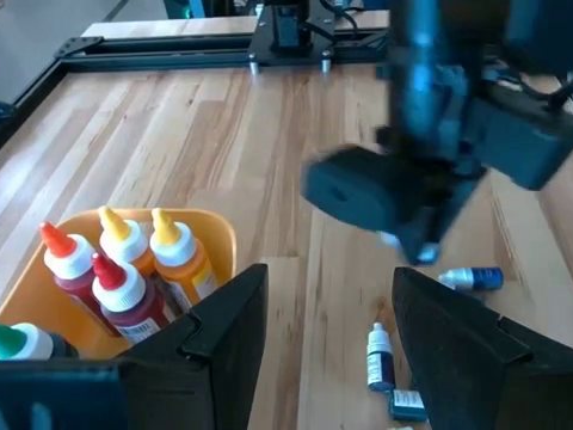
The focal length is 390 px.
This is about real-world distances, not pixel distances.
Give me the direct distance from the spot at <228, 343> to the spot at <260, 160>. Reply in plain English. About 39.5 cm, straight-line.
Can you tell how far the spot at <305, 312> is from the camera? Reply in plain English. 31.8 cm.
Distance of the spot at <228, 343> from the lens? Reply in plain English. Estimated at 6.5 cm.
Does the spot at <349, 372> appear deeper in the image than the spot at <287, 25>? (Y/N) N
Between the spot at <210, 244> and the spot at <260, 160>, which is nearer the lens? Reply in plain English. The spot at <210, 244>.
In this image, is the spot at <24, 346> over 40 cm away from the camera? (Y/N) N
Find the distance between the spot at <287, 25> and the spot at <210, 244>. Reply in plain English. Looks like 38.4 cm.
